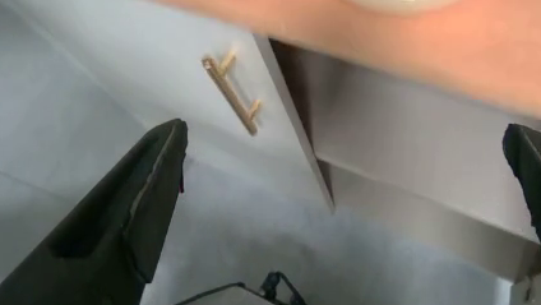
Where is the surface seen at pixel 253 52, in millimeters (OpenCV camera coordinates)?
(-15, -94, 395)

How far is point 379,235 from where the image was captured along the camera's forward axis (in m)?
0.897

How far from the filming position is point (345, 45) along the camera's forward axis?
0.272 m

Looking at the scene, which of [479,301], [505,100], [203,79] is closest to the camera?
[505,100]

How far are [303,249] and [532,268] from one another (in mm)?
467

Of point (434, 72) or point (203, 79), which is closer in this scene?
point (434, 72)

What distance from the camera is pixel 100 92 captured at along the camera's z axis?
2.534 feet

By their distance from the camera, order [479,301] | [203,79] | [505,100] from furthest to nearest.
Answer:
[479,301] → [203,79] → [505,100]

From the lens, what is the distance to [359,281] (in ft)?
2.911

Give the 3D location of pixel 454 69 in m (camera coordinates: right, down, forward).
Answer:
(0.114, -0.052, 0.247)

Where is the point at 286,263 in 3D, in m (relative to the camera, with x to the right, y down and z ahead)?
(0.038, 0.253, 0.958)

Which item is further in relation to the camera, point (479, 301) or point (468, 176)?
point (479, 301)

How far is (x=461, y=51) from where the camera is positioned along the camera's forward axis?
0.826 ft

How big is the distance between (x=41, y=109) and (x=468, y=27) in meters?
0.659

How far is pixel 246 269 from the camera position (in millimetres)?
987

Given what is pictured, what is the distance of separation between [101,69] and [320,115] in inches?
13.75

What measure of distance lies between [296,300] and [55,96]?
0.593 meters

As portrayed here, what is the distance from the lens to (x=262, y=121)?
0.562 metres

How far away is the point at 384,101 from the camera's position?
62.8cm

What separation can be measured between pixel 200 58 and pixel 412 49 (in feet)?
0.855

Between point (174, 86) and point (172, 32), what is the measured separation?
0.516 ft

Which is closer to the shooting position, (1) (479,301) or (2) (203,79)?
(2) (203,79)

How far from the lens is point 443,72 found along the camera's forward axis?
248mm
